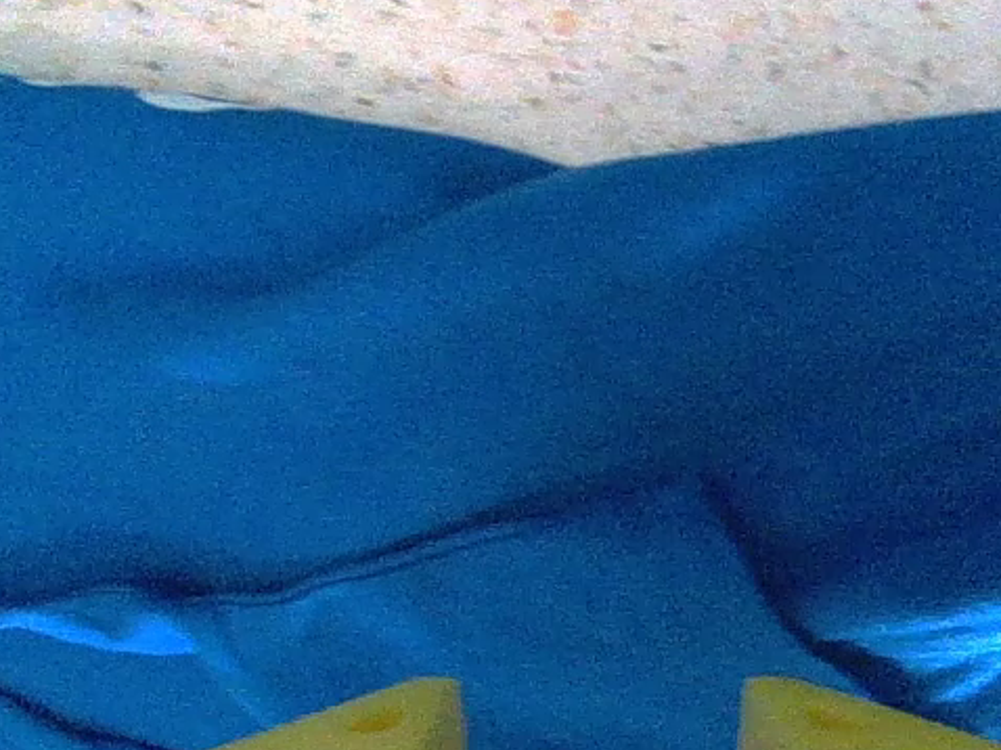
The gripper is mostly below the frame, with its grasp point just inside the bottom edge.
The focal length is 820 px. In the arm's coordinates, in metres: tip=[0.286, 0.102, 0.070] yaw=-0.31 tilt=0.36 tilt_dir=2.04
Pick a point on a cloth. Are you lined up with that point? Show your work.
Cloth: pixel (308, 413)
Spot straight below the gripper: (653, 600)
Error right in the picture ~ -0.061 m
Error up in the picture ~ 0.024 m
Picture right, in the arm's axes = (cos(yaw), sin(yaw)) = (cos(-0.31), sin(-0.31)) = (0.952, -0.305)
Picture up, in the arm's axes = (-sin(yaw), cos(yaw)) = (0.305, 0.952)
Move = error right * picture right + error up * picture up = -0.061 * (0.952, -0.305) + 0.024 * (0.305, 0.952) = (-0.051, 0.041) m
Target = tip + move = (0.286, 0.102) + (-0.051, 0.041) = (0.235, 0.143) m
Length of the move = sqrt((-0.051)**2 + 0.041**2) = 0.065 m
Lined up (within 0.02 m)? 0.065 >= 0.02, so no
